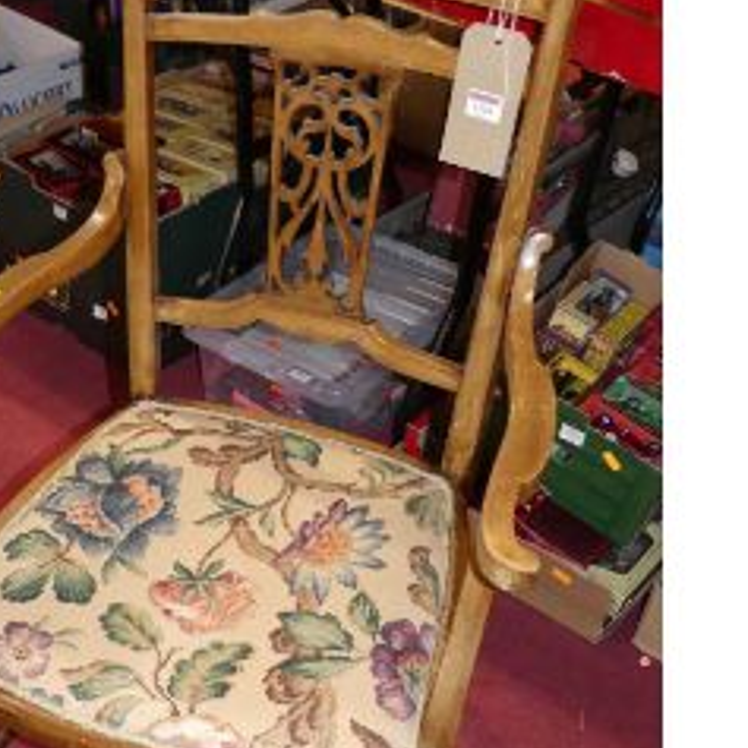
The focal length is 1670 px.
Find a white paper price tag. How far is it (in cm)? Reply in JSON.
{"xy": [484, 99], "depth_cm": 137.6}
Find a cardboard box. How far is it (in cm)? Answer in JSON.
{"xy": [52, 219], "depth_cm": 213.6}
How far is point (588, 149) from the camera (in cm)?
198.3
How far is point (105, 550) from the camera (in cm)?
143.8
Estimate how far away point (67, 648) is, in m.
1.376
